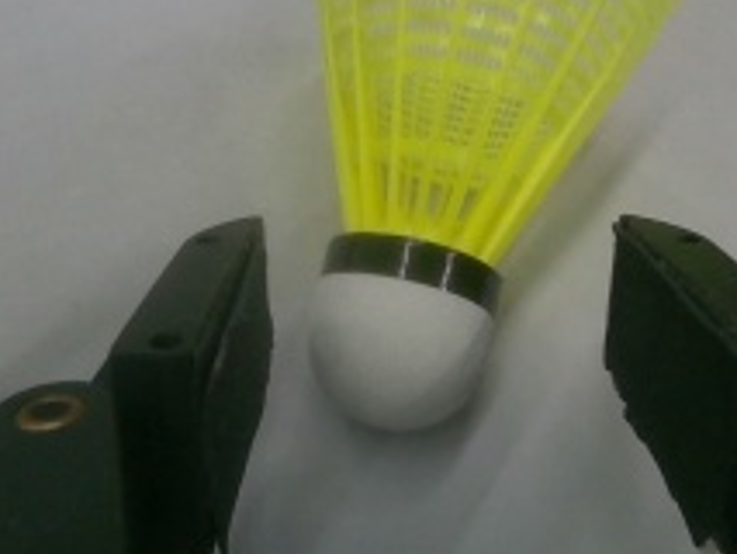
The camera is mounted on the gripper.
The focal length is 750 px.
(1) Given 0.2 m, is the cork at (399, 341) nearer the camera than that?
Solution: yes
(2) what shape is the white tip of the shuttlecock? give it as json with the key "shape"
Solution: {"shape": "rounded dome"}
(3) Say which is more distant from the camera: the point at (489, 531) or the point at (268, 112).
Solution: point at (268, 112)
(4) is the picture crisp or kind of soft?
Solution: it's fairly soft and a bit grainy, without much crisp detail.
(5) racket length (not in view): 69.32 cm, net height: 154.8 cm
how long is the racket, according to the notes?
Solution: the racket is 69.32 cm long.
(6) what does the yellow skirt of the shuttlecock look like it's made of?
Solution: it looks like it's made of plastic mesh.
